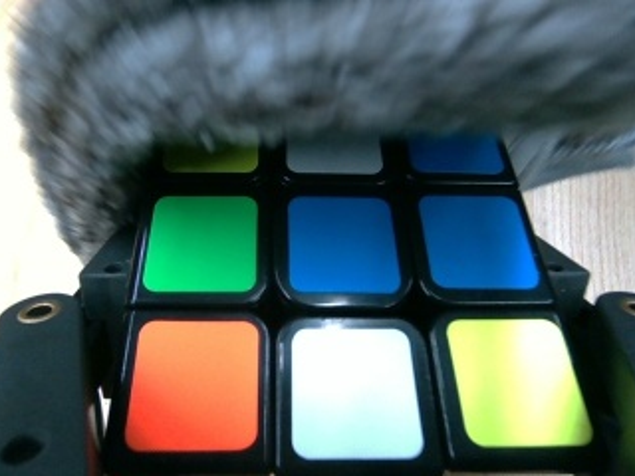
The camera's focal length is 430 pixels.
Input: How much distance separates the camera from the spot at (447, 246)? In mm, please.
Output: 74mm
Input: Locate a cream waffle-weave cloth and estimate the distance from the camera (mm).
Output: cream waffle-weave cloth not found
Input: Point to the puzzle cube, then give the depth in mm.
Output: (342, 328), 65mm
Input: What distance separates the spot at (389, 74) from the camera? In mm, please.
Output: 63mm
